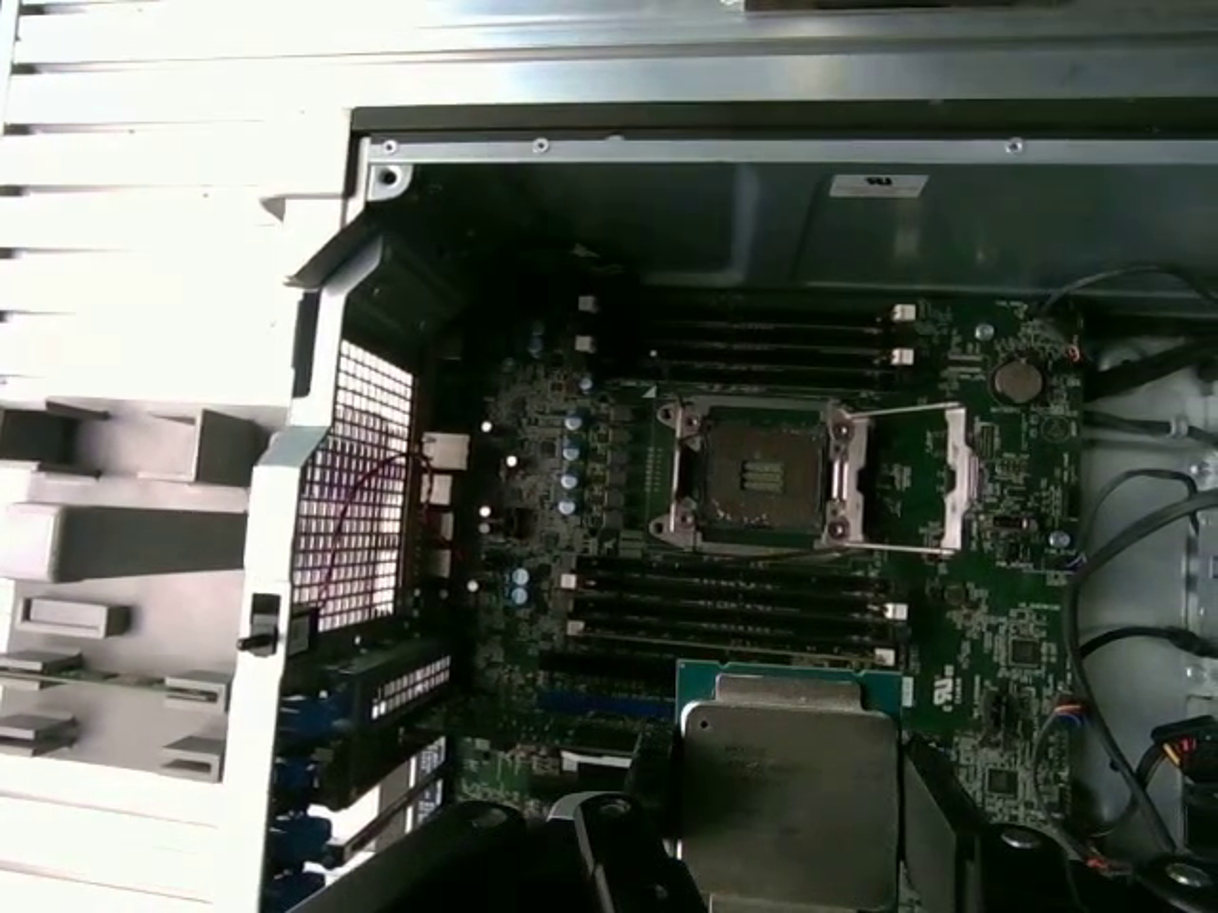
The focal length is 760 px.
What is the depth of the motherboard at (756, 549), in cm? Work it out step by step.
Actual size ≈ 28.3 cm
Edges: (451, 545), (1075, 555)
Apparent size = √((1075 - 451)² + (555 - 545)²) = 624 px
Depth = focal length × actual size / apparent size = 760 × 28.3 / 624 = 34.5 cm
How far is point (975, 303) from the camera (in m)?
0.345
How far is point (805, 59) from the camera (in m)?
0.387
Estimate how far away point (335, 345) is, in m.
0.251
